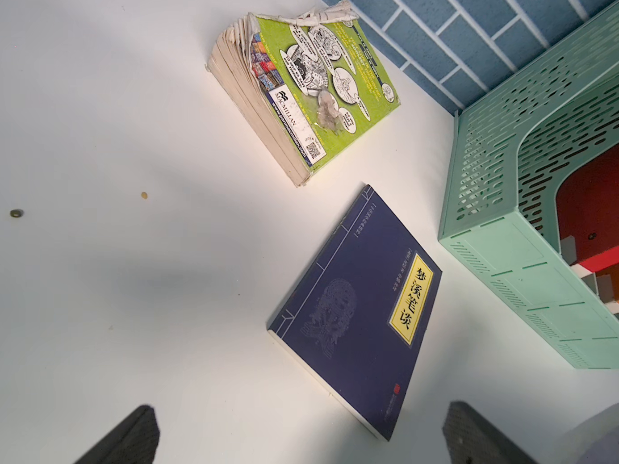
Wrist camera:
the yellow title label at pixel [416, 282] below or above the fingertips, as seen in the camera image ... above
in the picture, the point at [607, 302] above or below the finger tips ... above
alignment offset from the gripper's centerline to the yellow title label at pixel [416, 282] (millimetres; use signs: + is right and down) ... 121, 94
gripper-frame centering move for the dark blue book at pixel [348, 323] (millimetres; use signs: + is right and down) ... 40, 89
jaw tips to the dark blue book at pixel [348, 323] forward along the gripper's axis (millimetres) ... 135
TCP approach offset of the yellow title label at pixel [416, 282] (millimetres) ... 199
